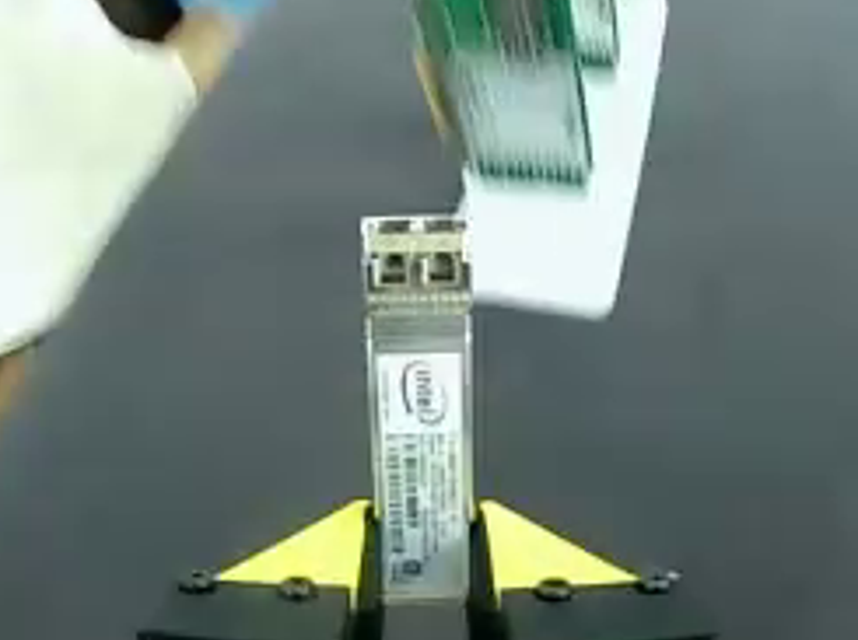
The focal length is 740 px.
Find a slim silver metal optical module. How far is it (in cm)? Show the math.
Position in the image: (414, 253)
Endpoints: (372, 410), (470, 406)
Apparent size = sqrt((470 - 372)^2 + (410 - 406)^2) = 98 px
Actual size ≈ 1.4 cm
Distance from the camera = focal length * actual size / apparent size = 740 * 1.4 / 98 = 10.6 cm
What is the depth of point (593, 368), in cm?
30.6
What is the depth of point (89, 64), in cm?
114.5
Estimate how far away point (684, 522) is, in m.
0.255
